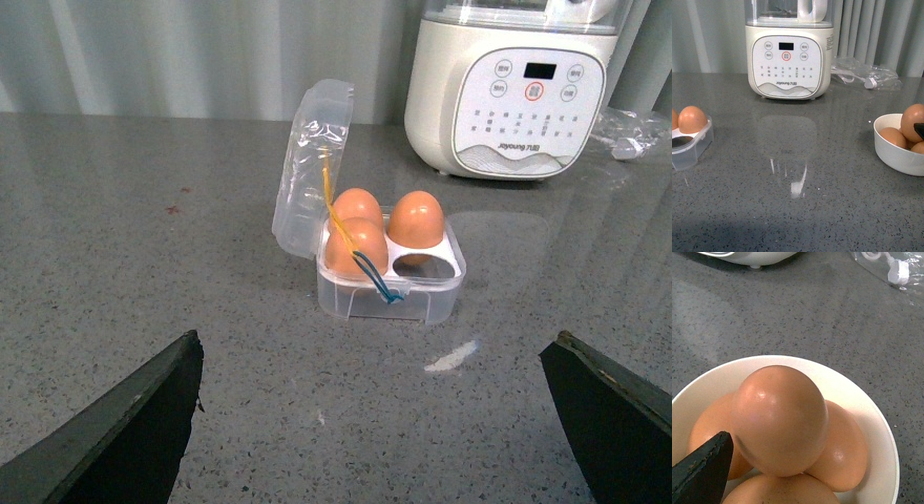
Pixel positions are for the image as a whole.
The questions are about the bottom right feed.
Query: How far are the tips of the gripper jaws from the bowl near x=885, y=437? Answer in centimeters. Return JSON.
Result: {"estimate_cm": 5.4}
